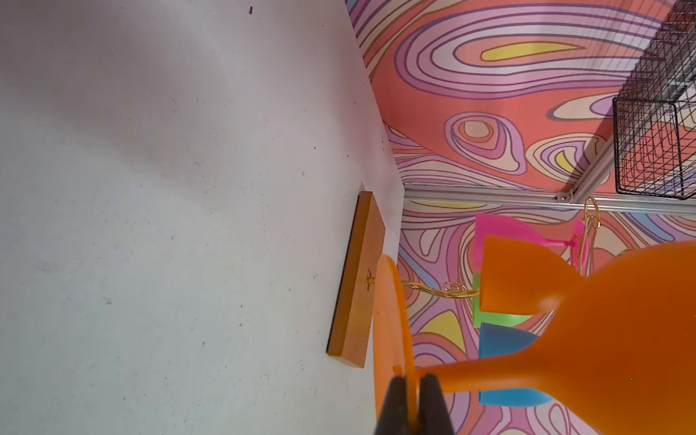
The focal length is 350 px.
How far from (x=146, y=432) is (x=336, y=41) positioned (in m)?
0.366

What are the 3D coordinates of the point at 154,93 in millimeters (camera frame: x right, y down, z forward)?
(-92, -57, 186)

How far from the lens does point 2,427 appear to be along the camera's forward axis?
0.143 metres

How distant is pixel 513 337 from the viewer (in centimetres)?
38.0

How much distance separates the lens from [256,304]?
28.5cm

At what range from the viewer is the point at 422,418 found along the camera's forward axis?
76mm

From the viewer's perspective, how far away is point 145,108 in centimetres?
18.2

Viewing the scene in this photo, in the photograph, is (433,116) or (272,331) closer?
(272,331)

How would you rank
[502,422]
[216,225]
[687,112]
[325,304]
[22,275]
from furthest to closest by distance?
[502,422]
[687,112]
[325,304]
[216,225]
[22,275]

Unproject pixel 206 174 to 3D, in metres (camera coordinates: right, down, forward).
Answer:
(-0.081, -0.024, 0.223)

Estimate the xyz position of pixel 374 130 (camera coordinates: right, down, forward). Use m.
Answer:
(0.048, -0.137, 0.579)

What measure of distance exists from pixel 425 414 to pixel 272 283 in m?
0.239

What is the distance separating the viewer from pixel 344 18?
41.8 cm

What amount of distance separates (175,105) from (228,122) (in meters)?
0.042

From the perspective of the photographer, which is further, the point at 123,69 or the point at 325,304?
the point at 325,304

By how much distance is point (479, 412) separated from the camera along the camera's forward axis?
0.752 metres

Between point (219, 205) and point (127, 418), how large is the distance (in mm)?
110

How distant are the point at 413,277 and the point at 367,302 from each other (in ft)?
1.343

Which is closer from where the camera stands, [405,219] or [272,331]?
[272,331]

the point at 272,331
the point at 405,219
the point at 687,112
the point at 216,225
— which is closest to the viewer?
the point at 216,225

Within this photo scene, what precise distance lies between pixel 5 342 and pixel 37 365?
1.5 centimetres

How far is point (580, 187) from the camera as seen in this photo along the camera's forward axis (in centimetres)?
74.5

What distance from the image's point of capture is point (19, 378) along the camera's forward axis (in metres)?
0.146
